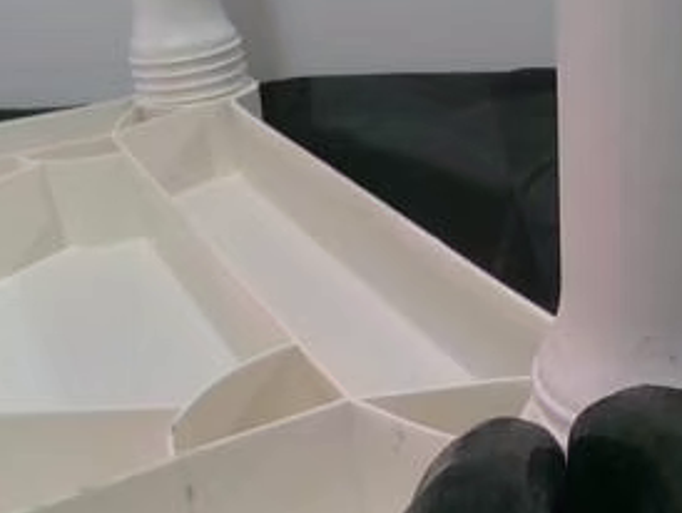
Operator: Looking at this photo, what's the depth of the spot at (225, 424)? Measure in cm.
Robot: 21.8 cm
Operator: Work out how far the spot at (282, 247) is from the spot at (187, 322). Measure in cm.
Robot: 4.8 cm
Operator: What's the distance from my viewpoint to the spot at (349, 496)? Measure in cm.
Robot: 18.0 cm
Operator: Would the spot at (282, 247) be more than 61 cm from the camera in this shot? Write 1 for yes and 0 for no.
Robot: 0
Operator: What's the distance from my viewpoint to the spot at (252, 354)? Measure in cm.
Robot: 23.7 cm
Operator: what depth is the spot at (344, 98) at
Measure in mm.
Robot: 441 mm
